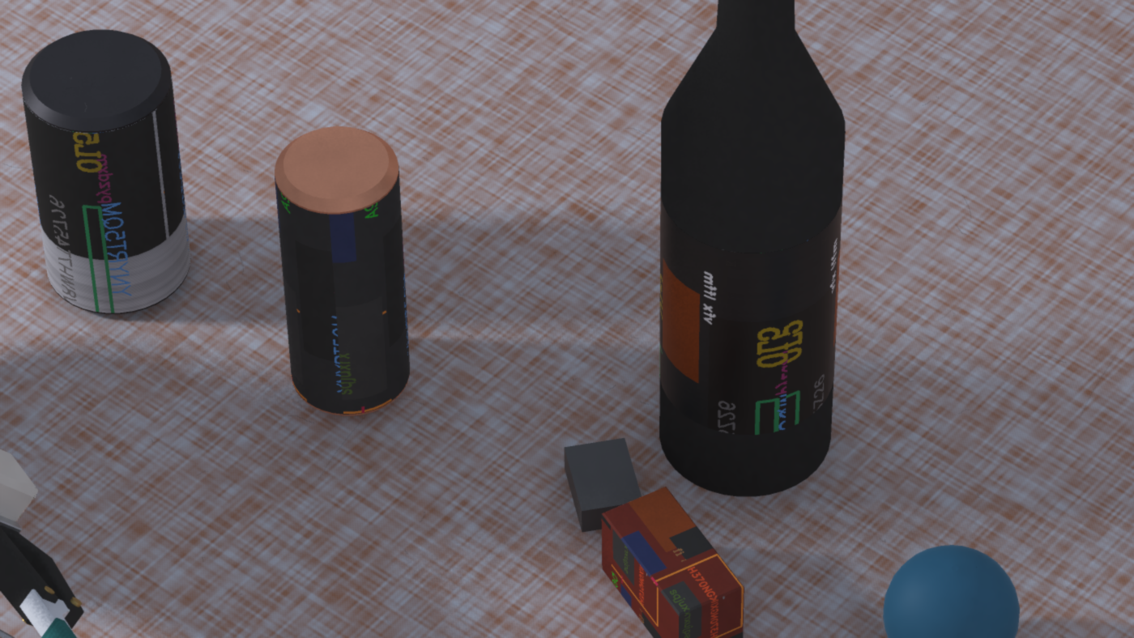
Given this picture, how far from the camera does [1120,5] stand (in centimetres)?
209.7

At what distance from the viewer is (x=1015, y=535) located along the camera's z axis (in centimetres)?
185.7

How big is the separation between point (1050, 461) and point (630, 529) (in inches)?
7.93

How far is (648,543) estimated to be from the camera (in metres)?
1.81

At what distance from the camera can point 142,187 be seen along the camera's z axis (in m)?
1.90

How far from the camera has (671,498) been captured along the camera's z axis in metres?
1.82

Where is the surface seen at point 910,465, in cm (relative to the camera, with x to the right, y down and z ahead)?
(15.1, 6.5, 188.6)

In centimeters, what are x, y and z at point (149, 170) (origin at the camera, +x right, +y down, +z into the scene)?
(-18.4, -6.6, 189.9)

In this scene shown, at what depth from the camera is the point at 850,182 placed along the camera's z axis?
2.01m

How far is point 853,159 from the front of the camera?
202.3cm

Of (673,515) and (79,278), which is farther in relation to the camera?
(79,278)

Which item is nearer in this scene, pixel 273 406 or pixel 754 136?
pixel 754 136

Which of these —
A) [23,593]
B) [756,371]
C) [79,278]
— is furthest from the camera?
[79,278]

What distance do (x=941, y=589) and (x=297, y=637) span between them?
0.28m

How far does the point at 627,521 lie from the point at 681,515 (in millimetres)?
23

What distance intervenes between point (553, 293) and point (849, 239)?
0.14 m

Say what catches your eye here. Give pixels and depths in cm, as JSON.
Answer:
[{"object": "box", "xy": [670, 570], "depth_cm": 179.7}]

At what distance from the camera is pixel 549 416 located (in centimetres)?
191.0
